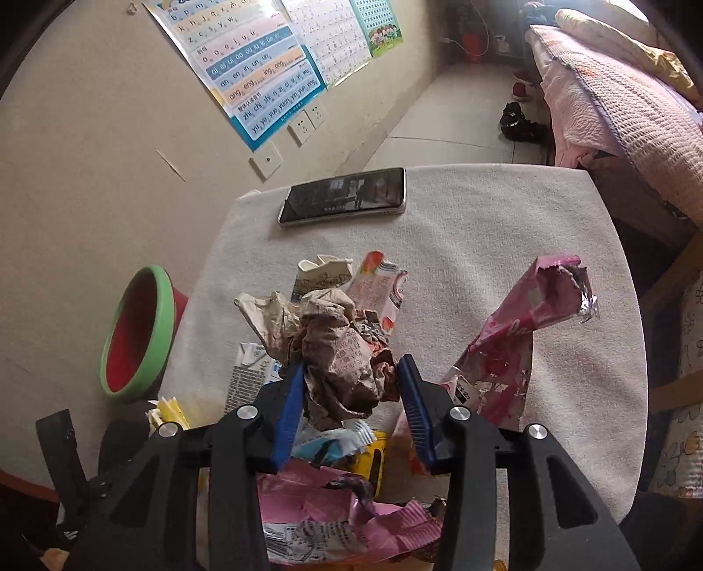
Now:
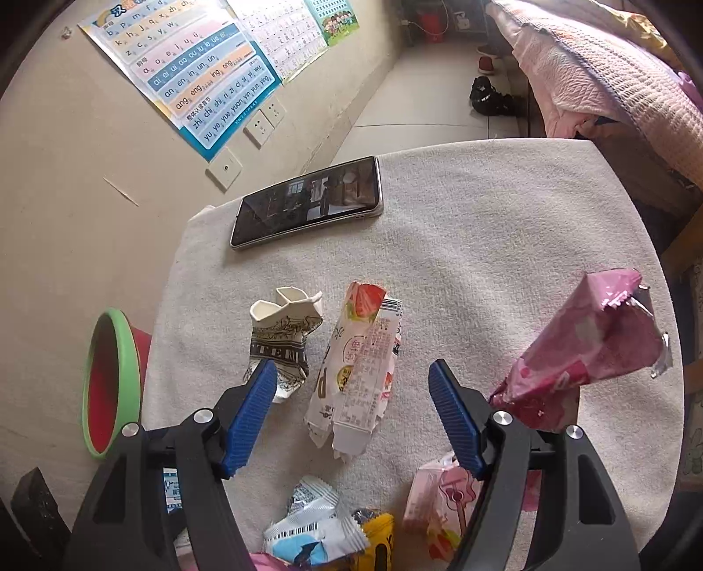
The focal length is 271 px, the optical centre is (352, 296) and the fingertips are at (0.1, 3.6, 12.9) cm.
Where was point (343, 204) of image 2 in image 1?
[374, 202]
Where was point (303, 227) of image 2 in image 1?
[340, 215]
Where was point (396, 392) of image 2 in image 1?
[398, 339]
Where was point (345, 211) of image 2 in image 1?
[375, 207]
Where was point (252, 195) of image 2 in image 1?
[299, 185]
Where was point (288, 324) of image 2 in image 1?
[325, 280]
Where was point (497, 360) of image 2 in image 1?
[476, 323]
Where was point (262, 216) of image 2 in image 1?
[307, 203]
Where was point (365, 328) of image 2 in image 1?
[366, 278]
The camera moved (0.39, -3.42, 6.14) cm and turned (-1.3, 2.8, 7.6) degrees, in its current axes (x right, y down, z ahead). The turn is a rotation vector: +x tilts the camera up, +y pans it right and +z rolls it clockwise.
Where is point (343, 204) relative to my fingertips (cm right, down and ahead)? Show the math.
In image 1: (374, 202)
Lens distortion: too large to triangulate
Depth ≈ 22.5 cm
Right of the camera ≈ -0.7 cm
Down from the camera ≈ -7.9 cm
Offset = (right, down, depth) - fingertips = (-0.7, -7.9, 22.5) - (0.1, 3.6, 12.9) = (-0.8, -11.5, 9.6) cm
Between the fingers? no
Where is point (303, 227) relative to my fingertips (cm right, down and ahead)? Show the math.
In image 1: (340, 215)
Lens distortion: too large to triangulate
Depth ≈ 23.3 cm
Right of the camera ≈ -4.3 cm
Down from the camera ≈ -6.1 cm
Offset = (right, down, depth) - fingertips = (-4.3, -6.1, 23.3) - (0.1, 3.6, 12.9) = (-4.4, -9.7, 10.4) cm
Between the fingers? no
